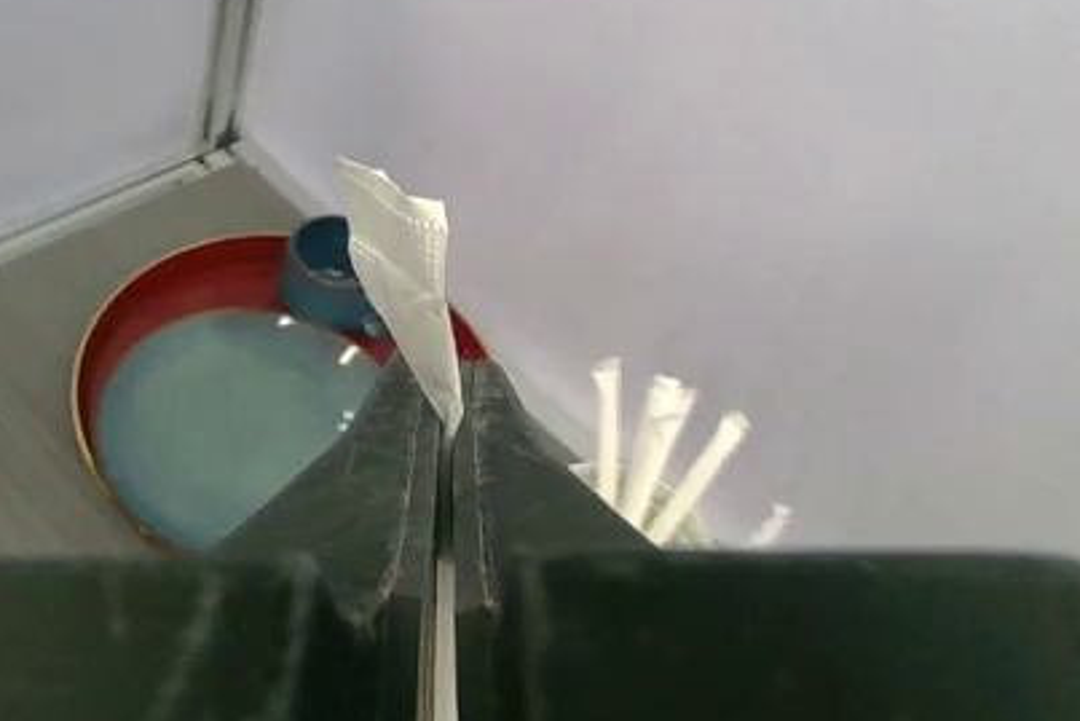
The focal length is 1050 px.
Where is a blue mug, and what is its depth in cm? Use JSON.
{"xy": [320, 285], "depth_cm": 75.6}
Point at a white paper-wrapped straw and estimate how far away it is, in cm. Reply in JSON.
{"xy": [732, 427], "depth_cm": 58.7}
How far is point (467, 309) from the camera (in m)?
0.87
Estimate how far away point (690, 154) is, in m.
0.67
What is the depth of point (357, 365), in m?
0.76
